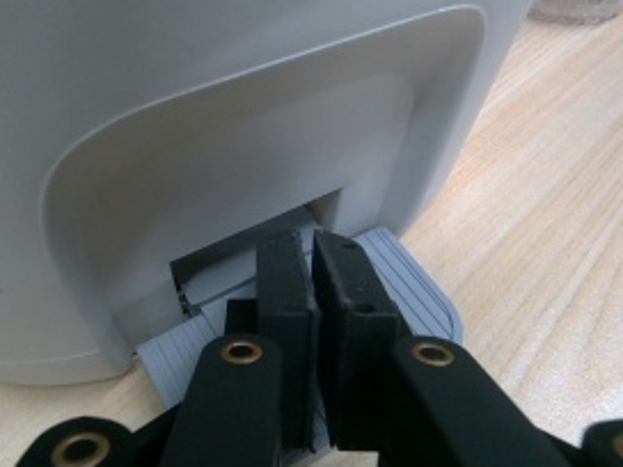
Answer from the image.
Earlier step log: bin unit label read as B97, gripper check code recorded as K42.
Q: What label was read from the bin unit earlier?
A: B97
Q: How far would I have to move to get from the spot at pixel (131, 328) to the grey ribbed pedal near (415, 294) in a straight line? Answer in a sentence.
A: The distance is about 6 cm.
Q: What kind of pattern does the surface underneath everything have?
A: Light wood grain
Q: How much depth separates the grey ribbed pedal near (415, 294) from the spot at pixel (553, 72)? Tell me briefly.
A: 10 cm farther.
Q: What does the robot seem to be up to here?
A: Pressing or reaching for a grey pedal
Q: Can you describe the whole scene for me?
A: A black gripper with brass-coloured fittings reaches towards a grey ribbed pedal at the base of a smooth, pale plastic object. The pedal sticks out of a rectangular opening inside a rounded recess. Everything rests on a light surface with a wood-grain look.
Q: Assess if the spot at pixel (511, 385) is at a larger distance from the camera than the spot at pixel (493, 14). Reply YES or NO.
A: YES
